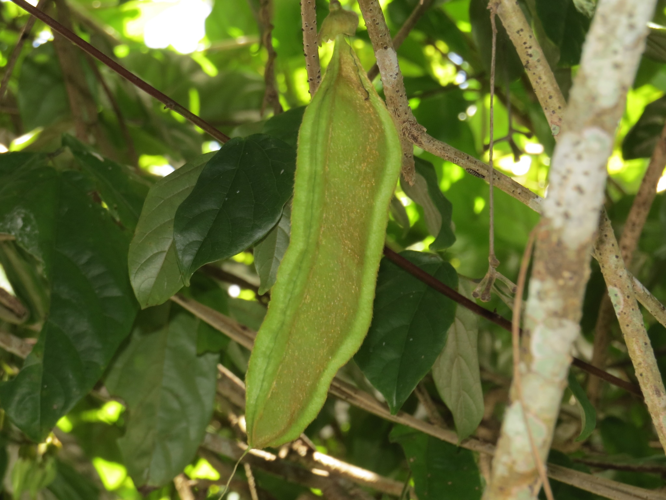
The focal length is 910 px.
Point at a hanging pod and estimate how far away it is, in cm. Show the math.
Pixel: (326, 253)
Edge pixels: (282, 443), (352, 50)
Apparent span = √((352 − 282)² + (443 − 50)²) = 399 px
Real span ≈ 13.3 cm
Depth = focal length × real span / apparent span = 910 × 13.3 / 399 = 30.3 cm
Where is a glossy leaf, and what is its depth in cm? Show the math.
Pixel: (163, 396)
Edge pixels: (156, 485), (170, 305)
Apparent span = √((170 − 156)² + (485 − 305)²) = 181 px
Real span ≈ 9.0 cm
Depth = focal length × real span / apparent span = 910 × 9.0 / 181 = 45.2 cm
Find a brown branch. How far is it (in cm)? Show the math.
Pixel: (493, 314)
Edge pixels: (383, 253), (641, 395)
Apparent span = √((641 − 383)² + (395 − 253)²) = 294 px
Real span ≈ 12.1 cm
Depth = focal length × real span / apparent span = 910 × 12.1 / 294 = 37.5 cm
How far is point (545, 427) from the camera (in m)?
0.239
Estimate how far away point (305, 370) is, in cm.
30.2
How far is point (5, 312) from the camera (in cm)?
42.6
